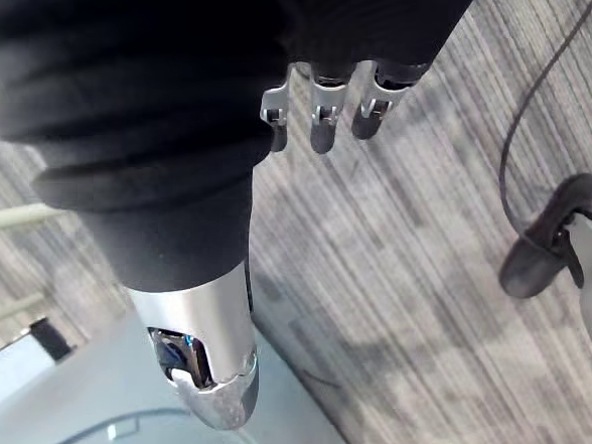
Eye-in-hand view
What's the range from the camera to the surface at (458, 164)? Answer in cm.
Answer: Maybe 46.9cm.
which one is more distant the surface at (98, 45) or the surface at (574, 17)
Answer: The surface at (574, 17) is more distant.
Which of these is closer to the viewer: the surface at (183, 120) or the surface at (209, 418)?
Answer: The surface at (183, 120) sits closer.
Straight-line distance, the surface at (590, 315) to the surface at (458, 164)? Answer in cm.
Answer: roughly 23.9cm
please estimate depth for the surface at (122, 313)
Answer in cm.
Answer: About 69.2cm from the camera.
what is distance of the surface at (590, 315) to the camera
Answer in cm.
Answer: Roughly 32.1cm.
